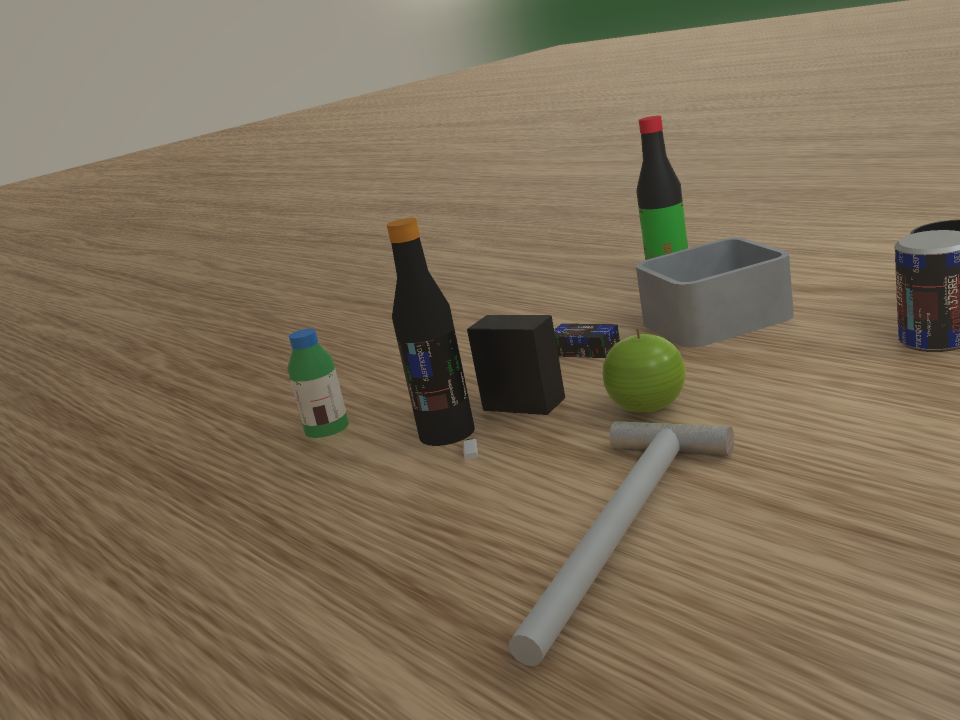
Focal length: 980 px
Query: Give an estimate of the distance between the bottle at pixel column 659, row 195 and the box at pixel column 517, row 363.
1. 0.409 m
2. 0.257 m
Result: 1
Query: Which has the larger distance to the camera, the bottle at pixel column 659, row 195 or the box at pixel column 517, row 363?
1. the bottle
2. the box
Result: 1
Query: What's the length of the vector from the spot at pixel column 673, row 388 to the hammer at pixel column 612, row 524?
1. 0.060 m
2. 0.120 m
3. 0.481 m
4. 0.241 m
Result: 4
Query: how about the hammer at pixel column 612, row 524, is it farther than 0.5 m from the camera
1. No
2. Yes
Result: 2
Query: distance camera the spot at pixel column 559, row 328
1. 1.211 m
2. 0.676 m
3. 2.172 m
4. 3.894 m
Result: 1
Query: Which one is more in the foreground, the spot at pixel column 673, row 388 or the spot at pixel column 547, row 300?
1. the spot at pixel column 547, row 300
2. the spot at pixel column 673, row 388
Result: 2
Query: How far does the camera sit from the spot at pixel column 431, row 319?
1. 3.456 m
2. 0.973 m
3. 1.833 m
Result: 2
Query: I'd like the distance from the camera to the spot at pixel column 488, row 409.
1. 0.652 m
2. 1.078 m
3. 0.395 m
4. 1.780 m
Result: 2
